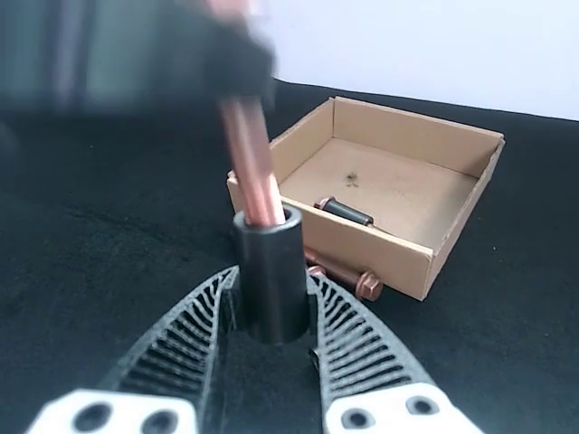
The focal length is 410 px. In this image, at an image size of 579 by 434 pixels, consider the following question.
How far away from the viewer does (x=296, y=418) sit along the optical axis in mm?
213

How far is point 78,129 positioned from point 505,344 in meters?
0.496

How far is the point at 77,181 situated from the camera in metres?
0.413

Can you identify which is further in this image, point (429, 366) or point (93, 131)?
point (93, 131)

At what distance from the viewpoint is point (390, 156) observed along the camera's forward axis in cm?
38.8

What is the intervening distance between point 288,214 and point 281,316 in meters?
0.030

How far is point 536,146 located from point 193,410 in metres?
0.418

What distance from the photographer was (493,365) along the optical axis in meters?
0.226

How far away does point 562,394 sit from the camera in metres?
0.210

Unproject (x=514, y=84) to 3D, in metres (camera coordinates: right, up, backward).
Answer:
(0.235, 0.130, -0.423)

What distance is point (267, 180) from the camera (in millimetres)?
111

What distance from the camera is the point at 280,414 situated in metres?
0.215

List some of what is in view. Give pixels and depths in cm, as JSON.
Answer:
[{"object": "black sleeve", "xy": [269, 249], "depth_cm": 11.5}]

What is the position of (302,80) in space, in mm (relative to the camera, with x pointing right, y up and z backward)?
(22, 168, -525)

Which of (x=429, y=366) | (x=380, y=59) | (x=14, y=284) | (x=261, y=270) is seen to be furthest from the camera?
(x=380, y=59)

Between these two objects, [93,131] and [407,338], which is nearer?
[407,338]

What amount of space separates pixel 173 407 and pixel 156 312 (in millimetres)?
213

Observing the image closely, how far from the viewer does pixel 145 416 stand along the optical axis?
0.241 feet
